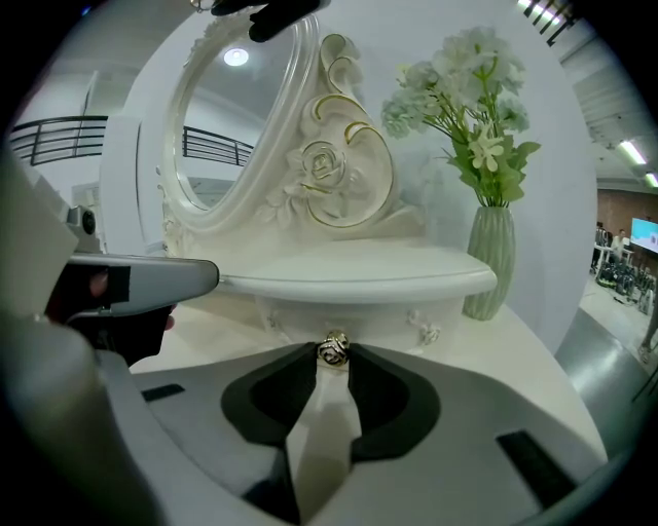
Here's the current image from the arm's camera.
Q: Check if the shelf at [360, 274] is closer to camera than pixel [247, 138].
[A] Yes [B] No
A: [A] Yes
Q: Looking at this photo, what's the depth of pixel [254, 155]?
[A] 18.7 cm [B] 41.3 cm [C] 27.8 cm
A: [A] 18.7 cm
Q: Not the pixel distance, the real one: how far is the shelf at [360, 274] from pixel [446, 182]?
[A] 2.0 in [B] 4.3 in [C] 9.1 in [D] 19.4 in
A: [C] 9.1 in
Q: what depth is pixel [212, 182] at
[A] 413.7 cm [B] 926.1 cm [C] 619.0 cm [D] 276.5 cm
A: [D] 276.5 cm
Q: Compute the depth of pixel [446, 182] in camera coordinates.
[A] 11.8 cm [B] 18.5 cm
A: [B] 18.5 cm
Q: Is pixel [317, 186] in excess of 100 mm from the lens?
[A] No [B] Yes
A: [B] Yes
